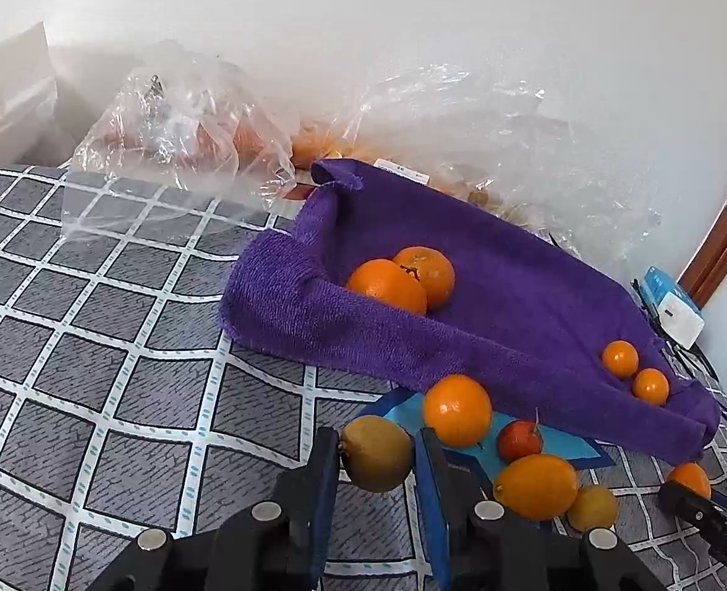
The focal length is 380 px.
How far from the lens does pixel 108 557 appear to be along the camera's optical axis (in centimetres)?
7.8

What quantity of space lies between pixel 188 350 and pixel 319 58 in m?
0.384

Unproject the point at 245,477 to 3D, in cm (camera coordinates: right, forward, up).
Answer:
(-4.2, 11.7, -6.2)

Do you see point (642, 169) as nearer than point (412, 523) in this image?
No

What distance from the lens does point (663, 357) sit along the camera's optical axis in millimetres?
258

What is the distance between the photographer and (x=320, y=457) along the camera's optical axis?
0.311 ft

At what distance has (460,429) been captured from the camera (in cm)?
15.3

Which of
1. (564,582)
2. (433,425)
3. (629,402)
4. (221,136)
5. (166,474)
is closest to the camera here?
(564,582)

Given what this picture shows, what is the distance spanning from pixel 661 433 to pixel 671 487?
0.046 meters

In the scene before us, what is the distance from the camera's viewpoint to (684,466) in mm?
166

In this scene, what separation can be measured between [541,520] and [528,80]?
0.478m

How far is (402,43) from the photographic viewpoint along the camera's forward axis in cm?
37.6

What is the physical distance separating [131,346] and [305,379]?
0.082 m

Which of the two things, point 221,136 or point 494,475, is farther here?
point 221,136

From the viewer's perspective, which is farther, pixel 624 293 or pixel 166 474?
pixel 624 293

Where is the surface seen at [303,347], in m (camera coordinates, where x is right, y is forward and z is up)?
(-0.027, 0.169, -0.023)

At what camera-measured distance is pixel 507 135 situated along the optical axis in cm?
40.6

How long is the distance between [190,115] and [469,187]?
0.303 m

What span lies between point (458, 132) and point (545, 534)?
1.374ft

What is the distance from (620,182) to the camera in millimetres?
470

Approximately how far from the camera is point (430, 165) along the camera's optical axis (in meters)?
0.395

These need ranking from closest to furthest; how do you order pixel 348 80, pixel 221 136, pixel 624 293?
pixel 221 136, pixel 624 293, pixel 348 80

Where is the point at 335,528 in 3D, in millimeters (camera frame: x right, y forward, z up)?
(-10, 114, -81)
